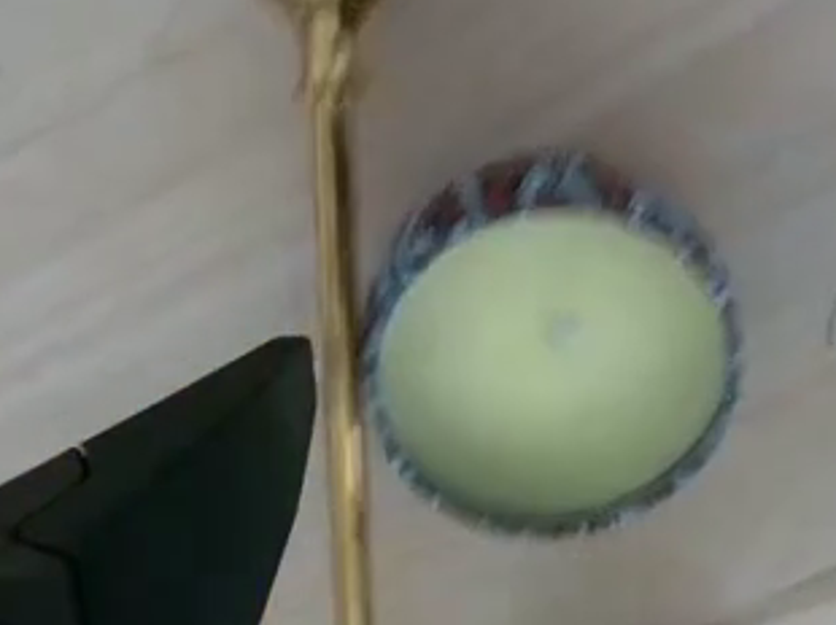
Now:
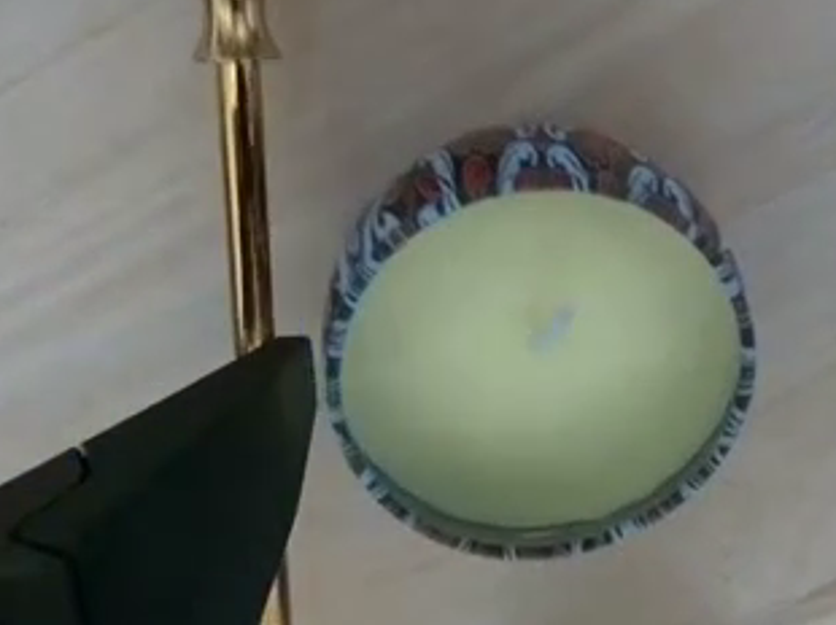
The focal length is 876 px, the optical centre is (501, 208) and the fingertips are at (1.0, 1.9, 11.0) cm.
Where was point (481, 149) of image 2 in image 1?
[506, 173]
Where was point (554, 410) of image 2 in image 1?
[564, 406]
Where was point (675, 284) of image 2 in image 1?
[668, 297]
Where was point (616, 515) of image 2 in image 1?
[617, 502]
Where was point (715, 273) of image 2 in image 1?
[706, 287]
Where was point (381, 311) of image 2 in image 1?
[416, 315]
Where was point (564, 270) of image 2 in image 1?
[574, 282]
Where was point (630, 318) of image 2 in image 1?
[630, 326]
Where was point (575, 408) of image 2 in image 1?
[584, 401]
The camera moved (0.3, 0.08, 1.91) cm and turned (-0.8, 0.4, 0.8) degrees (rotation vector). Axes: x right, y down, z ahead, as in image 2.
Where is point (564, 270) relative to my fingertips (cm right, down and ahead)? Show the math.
In image 1: (574, 282)
Lens distortion: small
Without the rotation = (574, 282) rotated by (0.8, -0.4, -0.8) degrees = (569, 269)
Shift in x = 569 - 564 = 5 px, too small to triangulate
Estimated depth ~ 11.5 cm
Right of the camera = (x - centre x) * depth / focal length = (564 - 501) * 11.5 / 876 = 0.8 cm
Down from the camera = (y - centre y) * depth / focal length = (270 - 208) * 11.5 / 876 = 0.8 cm
From the fingertips = (right, down, depth) - fingertips = (0.8, 0.8, 11.5) - (1.0, 1.9, 11.0) = (-0.2, -1.1, 0.5) cm
Between the fingers? maybe
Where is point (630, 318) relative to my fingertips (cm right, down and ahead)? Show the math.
In image 1: (630, 326)
Lens distortion: small
Without the rotation = (630, 326) rotated by (0.8, -0.4, -0.8) degrees = (625, 312)
Shift in y = 312 - 318 = -6 px, too small to triangulate
Estimated depth ~ 11.9 cm
Right of the camera = (x - centre x) * depth / focal length = (630 - 501) * 11.9 / 876 = 1.8 cm
Down from the camera = (y - centre y) * depth / focal length = (318 - 208) * 11.9 / 876 = 1.5 cm
From the fingertips = (right, down, depth) - fingertips = (1.8, 1.5, 11.9) - (1.0, 1.9, 11.0) = (0.8, -0.4, 0.9) cm
Between the fingers? maybe
